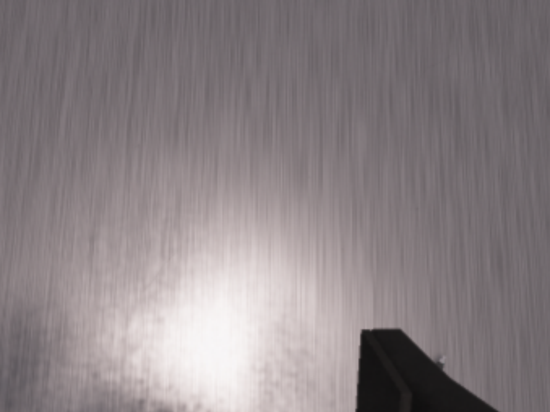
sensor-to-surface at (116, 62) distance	34.3 centimetres
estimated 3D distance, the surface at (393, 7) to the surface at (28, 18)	21.5 centimetres
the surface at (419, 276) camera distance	34.2 centimetres
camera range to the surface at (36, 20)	34.1 centimetres
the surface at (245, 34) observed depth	35.7 centimetres
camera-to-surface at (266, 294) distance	32.9 centimetres
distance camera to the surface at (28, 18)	34.1 centimetres
